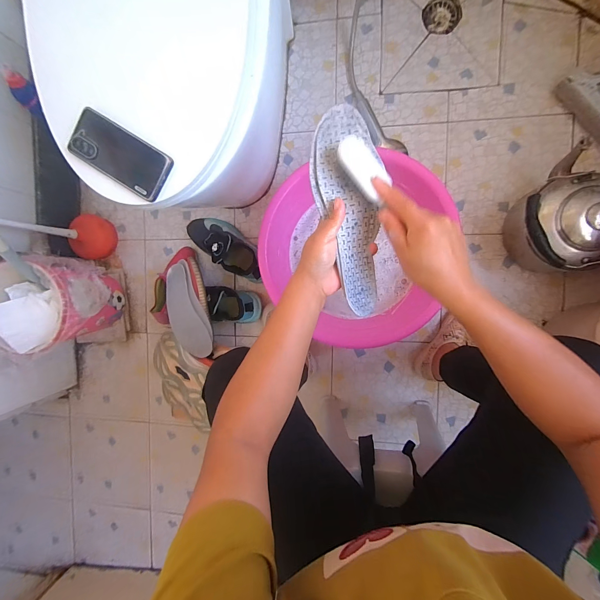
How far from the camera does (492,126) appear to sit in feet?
2.482

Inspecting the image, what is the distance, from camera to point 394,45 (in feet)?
2.587

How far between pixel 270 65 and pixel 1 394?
1.019 metres

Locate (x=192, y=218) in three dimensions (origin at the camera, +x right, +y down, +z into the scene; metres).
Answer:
(-0.327, -0.248, 0.870)

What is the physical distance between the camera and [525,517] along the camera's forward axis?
15.62 inches

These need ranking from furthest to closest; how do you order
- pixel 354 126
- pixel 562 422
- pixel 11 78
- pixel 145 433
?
pixel 145 433 → pixel 11 78 → pixel 354 126 → pixel 562 422

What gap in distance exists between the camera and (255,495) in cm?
28.0

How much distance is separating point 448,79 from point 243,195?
0.654 metres

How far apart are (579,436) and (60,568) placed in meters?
1.598

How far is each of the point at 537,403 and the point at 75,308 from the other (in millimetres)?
907

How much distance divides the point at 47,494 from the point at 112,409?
1.375 ft

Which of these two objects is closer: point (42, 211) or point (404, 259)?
point (404, 259)

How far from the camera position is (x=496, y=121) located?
2.483 ft

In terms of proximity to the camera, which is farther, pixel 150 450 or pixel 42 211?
pixel 150 450

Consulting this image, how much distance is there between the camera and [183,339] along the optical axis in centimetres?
76.8

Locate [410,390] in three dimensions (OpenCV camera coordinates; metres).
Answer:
(0.319, 0.261, 0.824)

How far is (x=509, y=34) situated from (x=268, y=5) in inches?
28.07

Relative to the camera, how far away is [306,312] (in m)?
0.363

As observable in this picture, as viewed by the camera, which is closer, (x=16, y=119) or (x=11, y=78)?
(x=11, y=78)

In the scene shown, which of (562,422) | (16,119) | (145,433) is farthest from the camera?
(145,433)

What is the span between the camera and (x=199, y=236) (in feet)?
2.761

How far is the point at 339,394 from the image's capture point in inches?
33.81

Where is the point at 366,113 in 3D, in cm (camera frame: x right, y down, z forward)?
(18.0, -50.6, 77.6)
